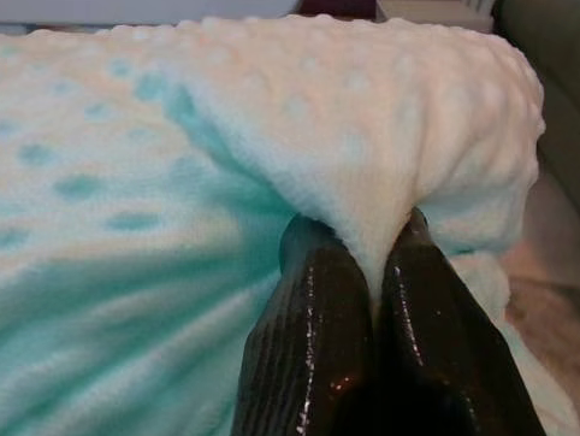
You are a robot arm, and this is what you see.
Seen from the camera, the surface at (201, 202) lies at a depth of 9.9 centimetres.
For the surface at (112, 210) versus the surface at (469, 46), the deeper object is the surface at (469, 46).
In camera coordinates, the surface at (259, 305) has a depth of 9.6 centimetres.
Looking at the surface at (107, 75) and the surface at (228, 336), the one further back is the surface at (107, 75).
